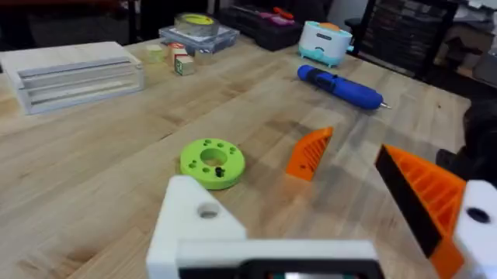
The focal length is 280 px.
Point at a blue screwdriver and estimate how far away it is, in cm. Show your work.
Location: (340, 86)
Edges: (338, 97), (346, 79)
Span in the image = sqrt((346 - 338)^2 + (97 - 79)^2) = 20 px
Physical span: about 4.3 cm
Distance from the camera = focal length * physical span / span in the image = 280 * 4.3 / 20 = 60.2 cm
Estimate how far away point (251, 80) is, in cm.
64.8
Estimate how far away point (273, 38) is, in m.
0.79
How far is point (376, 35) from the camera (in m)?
1.64
